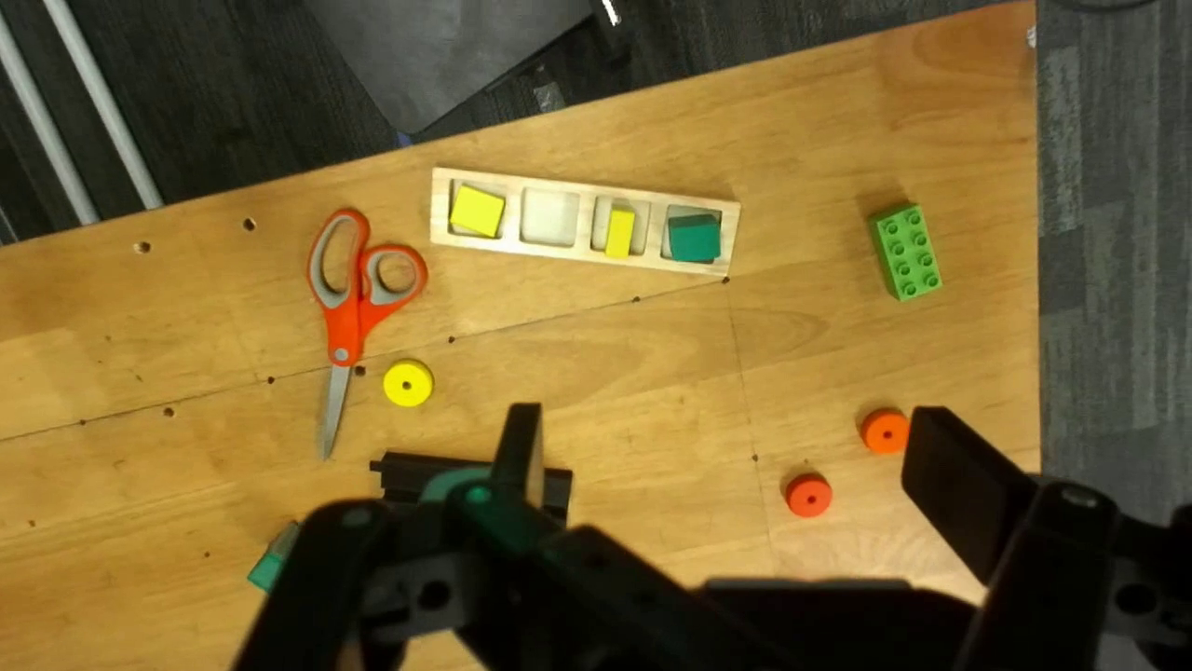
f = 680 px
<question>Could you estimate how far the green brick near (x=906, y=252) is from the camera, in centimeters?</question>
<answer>48.6 cm</answer>
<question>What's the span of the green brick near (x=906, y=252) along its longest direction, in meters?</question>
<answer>0.068 m</answer>
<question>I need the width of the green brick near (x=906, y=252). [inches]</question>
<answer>1.4 in</answer>
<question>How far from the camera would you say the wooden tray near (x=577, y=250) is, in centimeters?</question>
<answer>48.8 cm</answer>
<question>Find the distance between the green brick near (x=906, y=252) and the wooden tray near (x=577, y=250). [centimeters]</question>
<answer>23.4 cm</answer>
